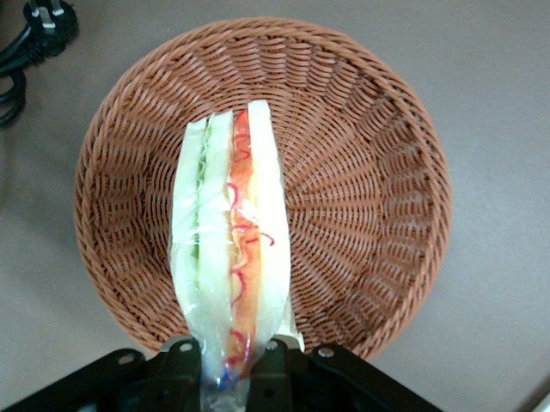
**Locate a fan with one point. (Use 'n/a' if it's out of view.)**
n/a

**If I'm looking through this camera, how far away is the round brown basket at column 369, row 197 in cm? (Use 'n/a' if it's out of view.)**
29.3 centimeters.

**What's the distance to the point at column 395, row 183 from the camera position in cm?**
28.1 centimeters.

**The sandwich is less than 28 centimeters from camera, true? True or false? (Use 'n/a' if it's out of view.)**
True.

